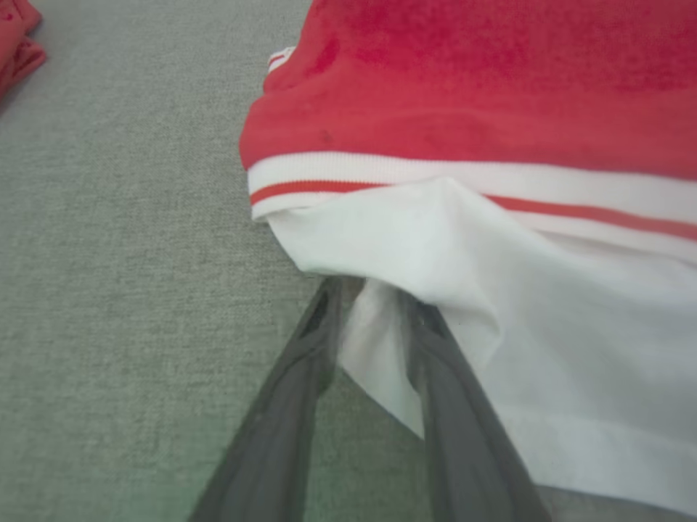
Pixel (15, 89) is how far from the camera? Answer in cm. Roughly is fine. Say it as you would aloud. eighteen centimetres
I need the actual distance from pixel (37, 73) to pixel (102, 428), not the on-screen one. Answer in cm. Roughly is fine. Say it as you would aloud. nineteen centimetres
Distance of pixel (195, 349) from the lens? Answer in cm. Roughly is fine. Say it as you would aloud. eleven centimetres
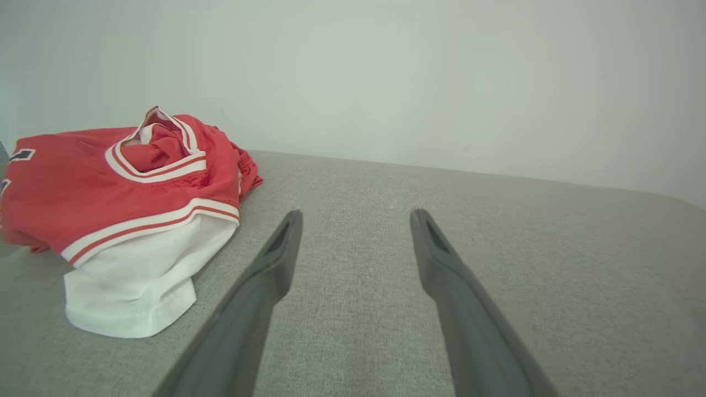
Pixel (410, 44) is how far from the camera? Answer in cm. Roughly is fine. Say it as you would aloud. fifty-five centimetres
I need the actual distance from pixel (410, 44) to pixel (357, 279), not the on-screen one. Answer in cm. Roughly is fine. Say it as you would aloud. fifty-two centimetres
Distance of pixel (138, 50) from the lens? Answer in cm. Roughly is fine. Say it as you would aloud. fifty-seven centimetres
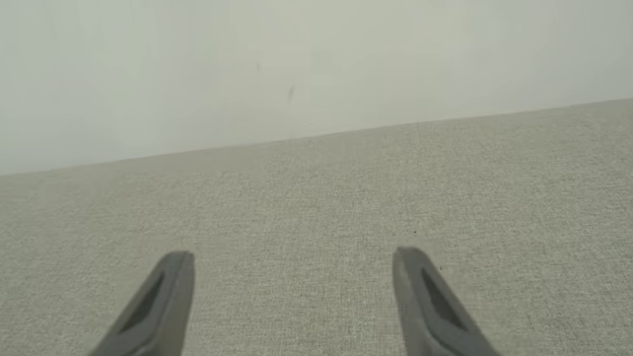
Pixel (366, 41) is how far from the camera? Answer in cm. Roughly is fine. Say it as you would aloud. sixty centimetres
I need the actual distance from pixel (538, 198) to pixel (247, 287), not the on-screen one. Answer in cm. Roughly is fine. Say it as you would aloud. eighteen centimetres
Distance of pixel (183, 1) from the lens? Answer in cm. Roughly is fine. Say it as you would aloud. sixty centimetres
